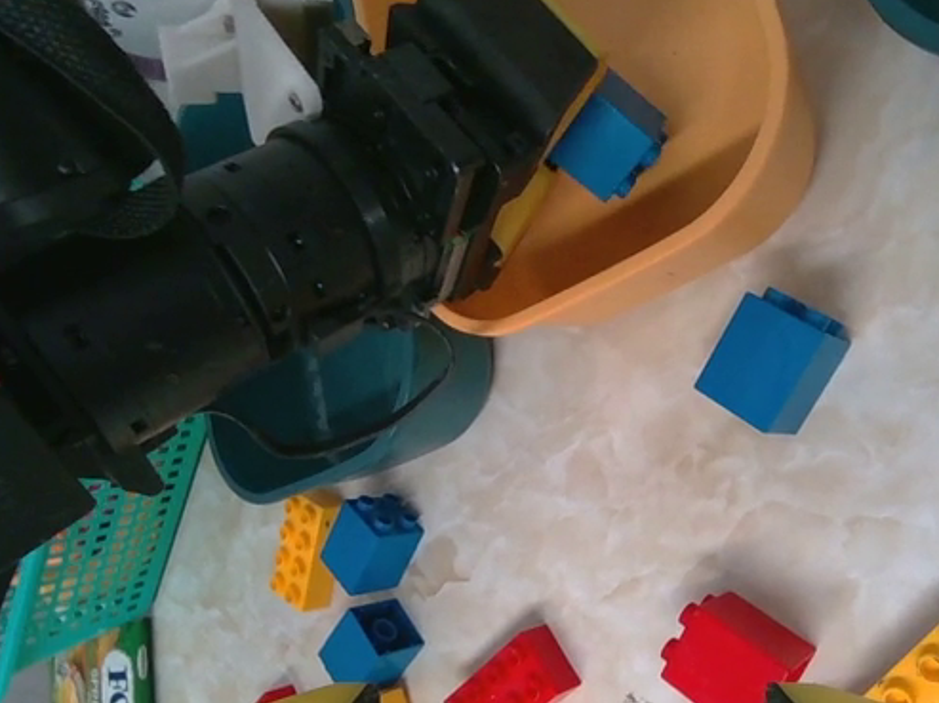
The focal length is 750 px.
**Question:** Starting from the centre of the picture, which direction leads away from the blue brick at (x=779, y=353), right or left?
**Answer:** Left.

**Question:** As a diptych made by cutting this image in two, which panel omits the blue brick at (x=779, y=353), right or left?
**Answer:** Left.

